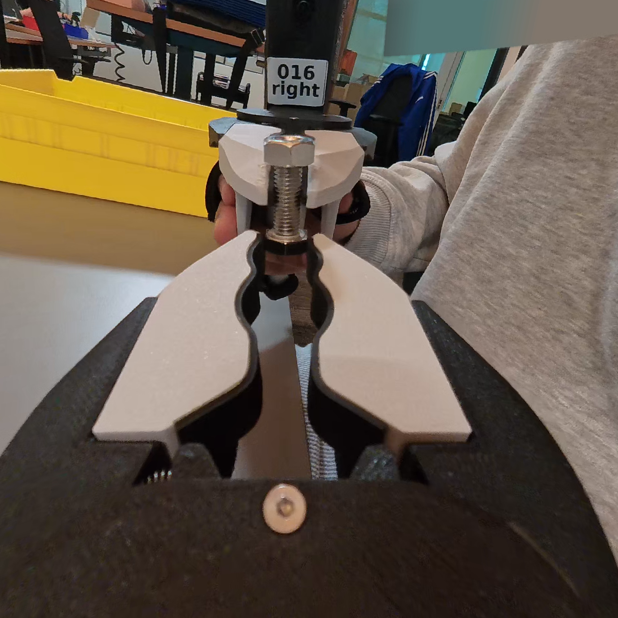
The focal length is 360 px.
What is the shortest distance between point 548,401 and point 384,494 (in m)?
0.181

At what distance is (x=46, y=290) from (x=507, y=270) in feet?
1.039

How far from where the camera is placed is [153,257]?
0.324 meters

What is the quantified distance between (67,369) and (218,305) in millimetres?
168

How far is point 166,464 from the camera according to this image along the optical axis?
0.066 m

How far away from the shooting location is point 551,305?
0.687 feet

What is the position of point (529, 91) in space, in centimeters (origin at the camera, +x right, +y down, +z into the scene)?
(16.0, -16.0, 25.3)

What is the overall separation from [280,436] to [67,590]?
6.63 inches

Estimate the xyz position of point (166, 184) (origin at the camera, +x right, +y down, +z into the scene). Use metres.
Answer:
(-0.163, -0.142, 0.385)

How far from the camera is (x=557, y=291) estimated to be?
20.8 centimetres

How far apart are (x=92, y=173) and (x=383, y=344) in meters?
0.414

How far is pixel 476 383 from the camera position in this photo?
0.077 meters

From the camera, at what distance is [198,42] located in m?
1.382

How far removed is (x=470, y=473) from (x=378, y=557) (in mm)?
22

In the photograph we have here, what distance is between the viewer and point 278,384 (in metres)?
0.242

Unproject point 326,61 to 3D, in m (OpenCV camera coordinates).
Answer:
(0.011, -0.158, 0.211)

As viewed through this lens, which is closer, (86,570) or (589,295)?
(86,570)

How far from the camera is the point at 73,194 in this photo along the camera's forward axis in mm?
384

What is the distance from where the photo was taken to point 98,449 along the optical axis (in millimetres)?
63

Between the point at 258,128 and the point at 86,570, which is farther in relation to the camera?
the point at 258,128
